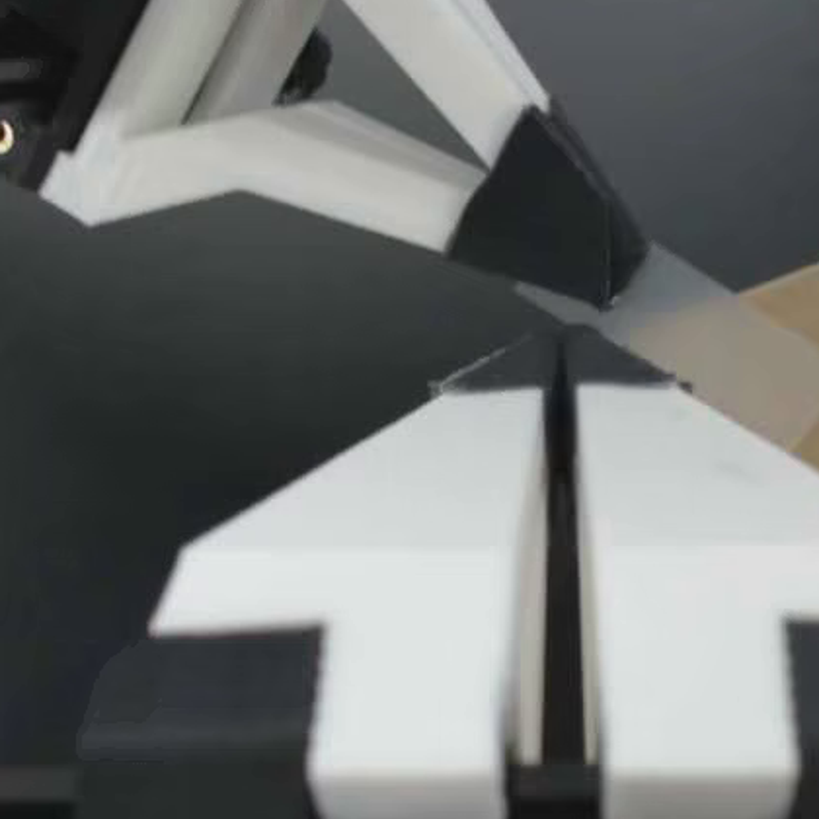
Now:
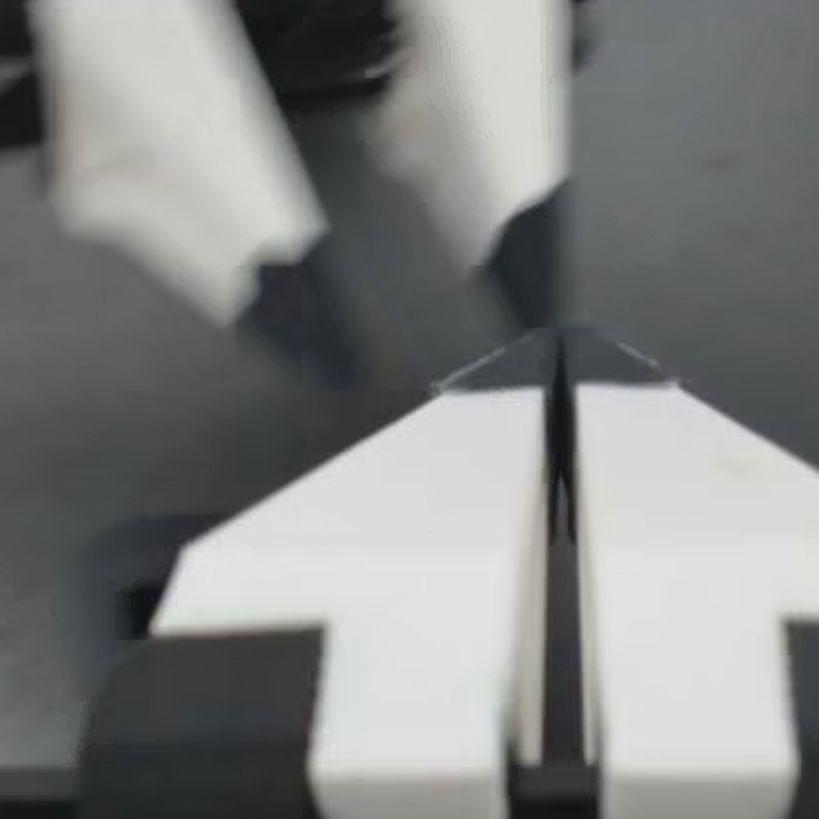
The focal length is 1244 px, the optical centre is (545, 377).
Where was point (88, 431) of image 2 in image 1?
out of view
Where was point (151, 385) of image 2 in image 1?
out of view
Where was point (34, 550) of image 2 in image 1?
out of view
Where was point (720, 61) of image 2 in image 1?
out of view
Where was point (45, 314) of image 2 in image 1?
out of view
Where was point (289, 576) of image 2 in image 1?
on the gripper
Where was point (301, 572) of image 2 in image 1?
on the gripper
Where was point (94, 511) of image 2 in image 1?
out of view
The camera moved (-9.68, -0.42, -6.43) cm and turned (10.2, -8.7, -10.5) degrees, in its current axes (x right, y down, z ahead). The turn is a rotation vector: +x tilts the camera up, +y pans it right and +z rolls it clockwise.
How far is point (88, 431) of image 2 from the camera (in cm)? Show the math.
Same point in image 1: out of view, so can't triangulate
Depth ~ 43.4 cm
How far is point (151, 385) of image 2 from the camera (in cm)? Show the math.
Same point in image 1: out of view, so can't triangulate
Depth ~ 44.5 cm
